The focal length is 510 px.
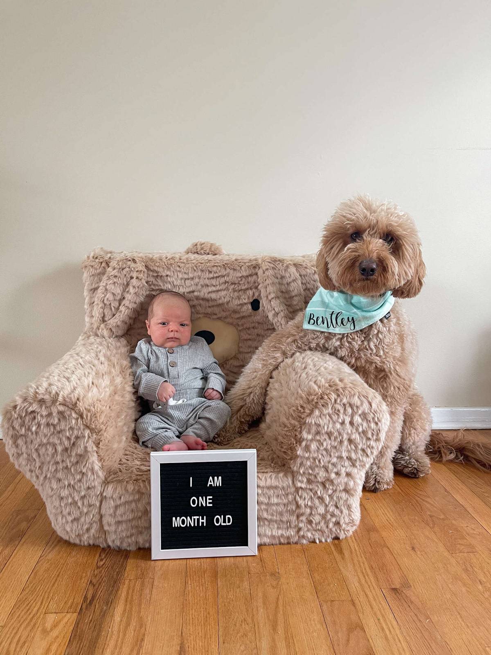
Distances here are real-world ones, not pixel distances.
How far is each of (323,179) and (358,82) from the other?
0.40 meters

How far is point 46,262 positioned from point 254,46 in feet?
3.97

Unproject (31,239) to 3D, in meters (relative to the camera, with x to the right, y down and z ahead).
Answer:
(-0.89, -0.37, 2.12)

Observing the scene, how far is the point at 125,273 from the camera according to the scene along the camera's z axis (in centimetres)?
186

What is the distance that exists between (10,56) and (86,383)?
140 cm

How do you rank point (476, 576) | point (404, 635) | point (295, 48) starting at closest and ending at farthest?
point (404, 635)
point (476, 576)
point (295, 48)

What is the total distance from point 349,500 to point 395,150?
1.43 meters

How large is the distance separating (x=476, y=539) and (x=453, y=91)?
1.70 m

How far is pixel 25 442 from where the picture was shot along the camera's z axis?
1.35 m

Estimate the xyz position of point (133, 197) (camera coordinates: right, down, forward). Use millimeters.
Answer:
(-459, -530, 2094)

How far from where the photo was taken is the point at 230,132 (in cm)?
207

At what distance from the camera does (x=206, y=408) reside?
1743 millimetres

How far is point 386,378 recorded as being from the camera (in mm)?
1689

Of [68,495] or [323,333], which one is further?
[323,333]

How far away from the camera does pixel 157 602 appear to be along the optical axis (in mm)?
1237

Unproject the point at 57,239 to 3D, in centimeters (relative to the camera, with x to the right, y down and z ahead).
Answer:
(-78, -37, 212)

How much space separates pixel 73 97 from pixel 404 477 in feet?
6.38

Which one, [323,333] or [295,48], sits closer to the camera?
[323,333]

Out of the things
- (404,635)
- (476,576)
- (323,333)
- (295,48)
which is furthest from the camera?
(295,48)

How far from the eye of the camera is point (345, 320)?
1.66 m

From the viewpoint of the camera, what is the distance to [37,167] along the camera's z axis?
2064 millimetres

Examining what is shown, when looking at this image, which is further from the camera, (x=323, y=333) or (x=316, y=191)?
(x=316, y=191)

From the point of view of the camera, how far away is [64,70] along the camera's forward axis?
6.58 ft
